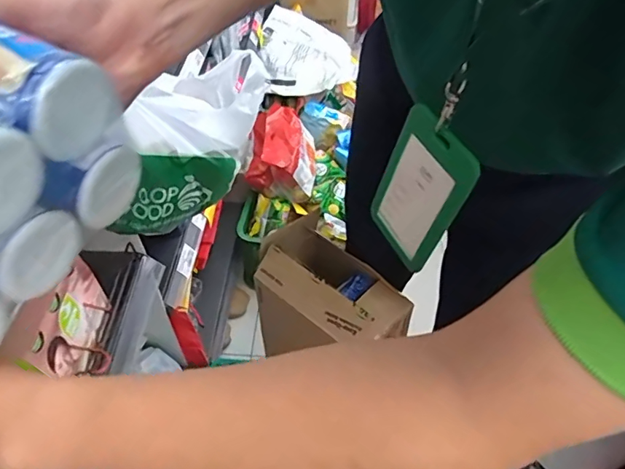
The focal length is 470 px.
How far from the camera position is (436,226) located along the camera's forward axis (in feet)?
1.047

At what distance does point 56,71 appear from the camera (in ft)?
0.776

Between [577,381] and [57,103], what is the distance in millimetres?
276

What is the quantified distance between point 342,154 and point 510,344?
1.303 metres

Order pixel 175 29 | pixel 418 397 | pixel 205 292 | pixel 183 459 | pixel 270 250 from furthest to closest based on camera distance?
pixel 205 292 > pixel 270 250 > pixel 175 29 > pixel 183 459 > pixel 418 397

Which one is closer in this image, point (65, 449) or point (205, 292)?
point (65, 449)

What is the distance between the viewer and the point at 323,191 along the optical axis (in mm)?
1463

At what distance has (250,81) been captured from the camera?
69.9 cm

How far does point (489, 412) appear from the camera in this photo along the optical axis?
0.644ft

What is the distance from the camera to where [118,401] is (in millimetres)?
257

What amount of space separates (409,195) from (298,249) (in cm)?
55.1

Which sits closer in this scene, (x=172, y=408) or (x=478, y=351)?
(x=478, y=351)

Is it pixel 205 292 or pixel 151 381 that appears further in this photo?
pixel 205 292

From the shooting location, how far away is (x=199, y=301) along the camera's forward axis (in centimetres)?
128.2

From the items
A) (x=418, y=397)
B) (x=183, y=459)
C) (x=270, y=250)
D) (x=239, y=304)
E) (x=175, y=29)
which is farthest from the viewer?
(x=239, y=304)

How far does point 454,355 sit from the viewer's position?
22.2 centimetres

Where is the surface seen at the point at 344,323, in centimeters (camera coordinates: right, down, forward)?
(5.0, 13.7, 72.9)

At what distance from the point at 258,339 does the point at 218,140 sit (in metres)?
0.820

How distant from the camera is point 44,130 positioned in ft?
0.800

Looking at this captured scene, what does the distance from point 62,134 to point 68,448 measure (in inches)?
6.58

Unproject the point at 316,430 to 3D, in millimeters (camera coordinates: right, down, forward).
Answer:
(2, 94, 226)

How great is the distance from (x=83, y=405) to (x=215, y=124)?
49.1 cm

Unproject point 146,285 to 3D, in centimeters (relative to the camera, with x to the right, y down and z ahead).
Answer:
(-28.6, 8.9, 81.8)
